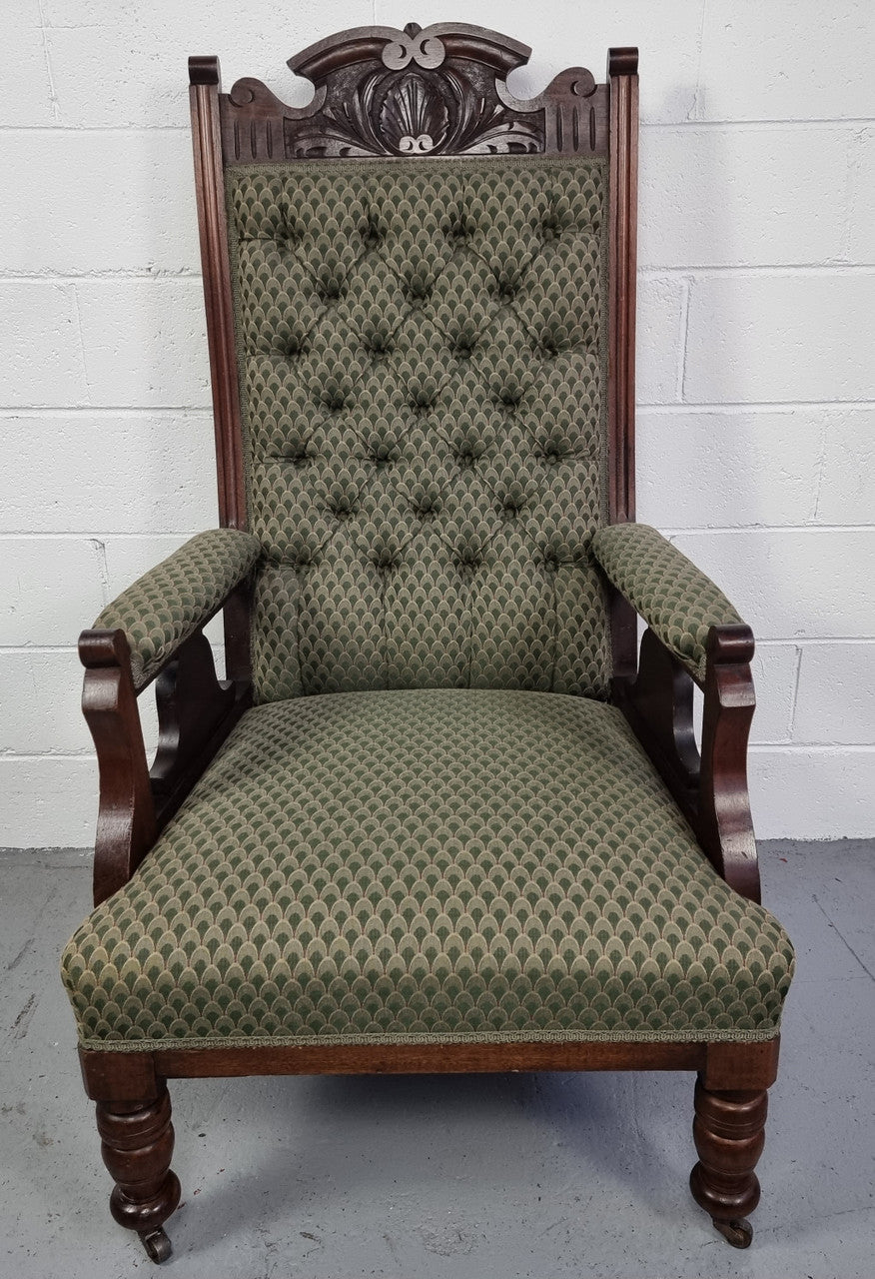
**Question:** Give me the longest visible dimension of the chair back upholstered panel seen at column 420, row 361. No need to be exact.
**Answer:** Around 0.7 m long.

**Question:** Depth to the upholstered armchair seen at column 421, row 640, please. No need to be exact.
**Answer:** I'd estimate 1.5 m.

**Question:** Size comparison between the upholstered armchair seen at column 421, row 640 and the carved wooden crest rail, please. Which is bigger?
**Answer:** That's the upholstered armchair.

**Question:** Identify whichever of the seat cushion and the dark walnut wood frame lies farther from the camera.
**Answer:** The dark walnut wood frame is the more distant one.

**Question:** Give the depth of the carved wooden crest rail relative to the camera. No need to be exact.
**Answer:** Estimated at 1.4 m.

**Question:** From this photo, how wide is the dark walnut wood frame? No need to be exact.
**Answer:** I'd estimate 0.7 m.

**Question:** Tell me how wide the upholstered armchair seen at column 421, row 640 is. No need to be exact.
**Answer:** Approximately 0.7 m.

